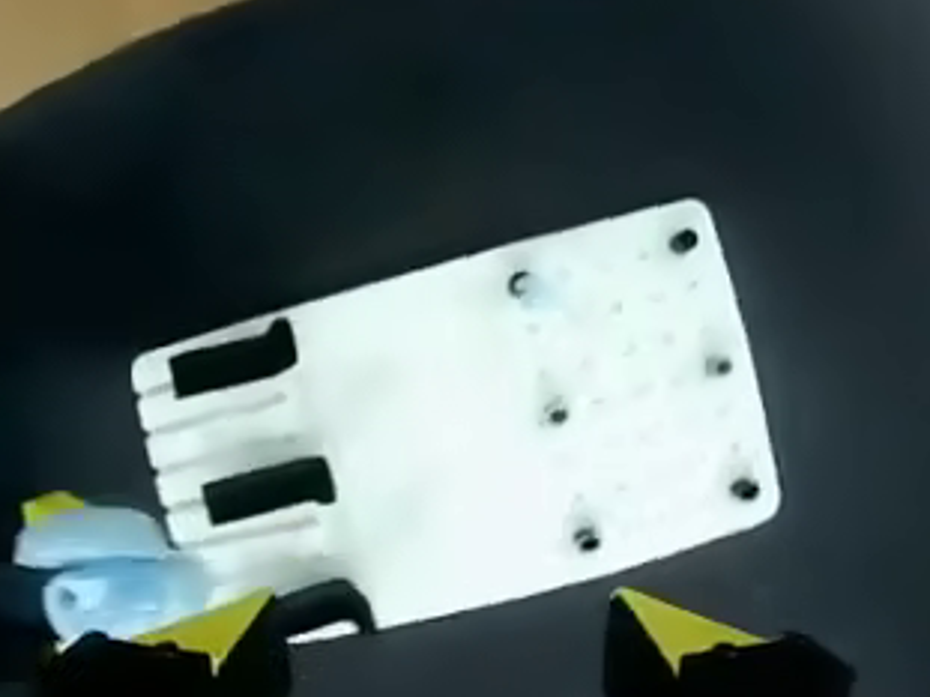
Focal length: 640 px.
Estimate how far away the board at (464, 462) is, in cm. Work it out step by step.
Physical span ≈ 16.0 cm
Edges: (415, 271), (501, 601)
Span in pixels = √((501 − 415)² + (601 − 271)²) = 341 px
Distance = focal length × physical span / span in pixels = 640 × 16.0 / 341 = 30.0 cm
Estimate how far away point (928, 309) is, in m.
0.289
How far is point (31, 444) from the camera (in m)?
0.298
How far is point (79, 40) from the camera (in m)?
1.060
